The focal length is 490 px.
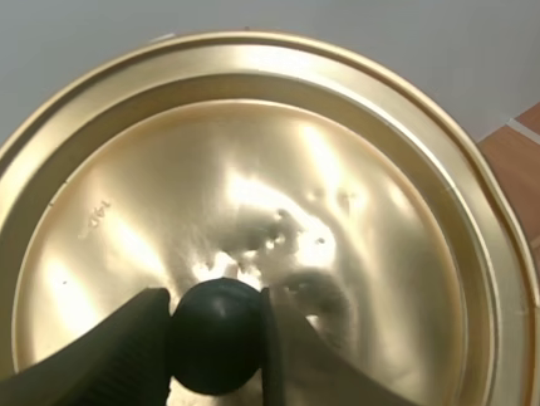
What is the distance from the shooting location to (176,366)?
0.121 meters

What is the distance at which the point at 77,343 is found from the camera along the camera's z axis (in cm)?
9.1

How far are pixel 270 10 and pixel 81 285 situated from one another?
0.289 m

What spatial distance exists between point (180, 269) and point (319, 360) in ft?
0.240

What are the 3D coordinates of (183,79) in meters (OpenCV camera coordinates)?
(-0.025, -0.036, 0.143)

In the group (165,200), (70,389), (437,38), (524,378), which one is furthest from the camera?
(437,38)

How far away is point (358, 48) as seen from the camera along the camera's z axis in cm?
43.6

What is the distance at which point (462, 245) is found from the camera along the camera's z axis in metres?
0.137

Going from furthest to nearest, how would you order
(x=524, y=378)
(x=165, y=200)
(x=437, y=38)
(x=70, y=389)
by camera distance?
(x=437, y=38) > (x=165, y=200) > (x=524, y=378) > (x=70, y=389)

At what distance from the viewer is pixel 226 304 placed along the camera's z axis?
0.120 meters

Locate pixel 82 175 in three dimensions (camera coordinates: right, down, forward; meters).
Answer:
(-0.058, -0.009, 0.151)

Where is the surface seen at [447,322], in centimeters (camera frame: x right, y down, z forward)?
(5.0, 3.4, 13.9)

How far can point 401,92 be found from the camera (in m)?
0.137

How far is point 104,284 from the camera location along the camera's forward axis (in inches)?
5.77

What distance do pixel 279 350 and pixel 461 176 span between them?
0.078m

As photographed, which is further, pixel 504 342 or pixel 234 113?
pixel 234 113

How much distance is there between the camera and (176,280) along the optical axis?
145 millimetres

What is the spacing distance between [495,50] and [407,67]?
0.414 feet

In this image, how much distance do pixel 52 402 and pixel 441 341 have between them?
10.6 cm

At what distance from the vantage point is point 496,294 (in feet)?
0.429

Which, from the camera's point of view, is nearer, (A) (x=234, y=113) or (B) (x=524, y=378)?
(B) (x=524, y=378)

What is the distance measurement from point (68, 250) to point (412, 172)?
10.6cm
